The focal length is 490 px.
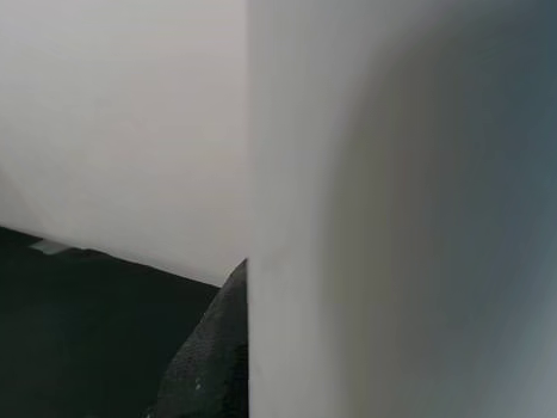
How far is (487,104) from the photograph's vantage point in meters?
0.049

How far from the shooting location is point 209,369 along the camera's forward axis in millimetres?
72

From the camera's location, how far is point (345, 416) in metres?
0.061

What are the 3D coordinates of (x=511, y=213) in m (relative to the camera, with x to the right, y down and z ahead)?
(0.026, 0.000, 0.052)

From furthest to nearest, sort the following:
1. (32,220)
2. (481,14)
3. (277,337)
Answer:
(32,220) > (277,337) > (481,14)

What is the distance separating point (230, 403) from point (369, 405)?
1.9cm

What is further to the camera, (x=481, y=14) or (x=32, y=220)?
(x=32, y=220)

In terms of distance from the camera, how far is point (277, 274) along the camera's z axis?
66 mm

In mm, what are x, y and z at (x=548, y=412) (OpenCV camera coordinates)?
(36, 27, 61)

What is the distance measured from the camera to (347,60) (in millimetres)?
50

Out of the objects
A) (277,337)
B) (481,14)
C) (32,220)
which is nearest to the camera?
(481,14)

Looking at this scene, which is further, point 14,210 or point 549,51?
point 14,210

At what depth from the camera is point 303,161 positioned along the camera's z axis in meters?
0.120

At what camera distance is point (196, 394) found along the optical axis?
6.8 cm

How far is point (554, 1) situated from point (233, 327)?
0.205ft

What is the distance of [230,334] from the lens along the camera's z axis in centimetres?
7.8

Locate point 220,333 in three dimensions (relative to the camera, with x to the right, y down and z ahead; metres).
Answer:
(-0.009, 0.020, 0.079)

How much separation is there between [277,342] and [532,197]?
38mm

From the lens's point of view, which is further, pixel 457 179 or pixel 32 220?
pixel 32 220

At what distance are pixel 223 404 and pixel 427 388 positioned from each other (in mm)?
27

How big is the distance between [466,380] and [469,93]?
1.34 inches

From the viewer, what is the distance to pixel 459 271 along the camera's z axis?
0.054m
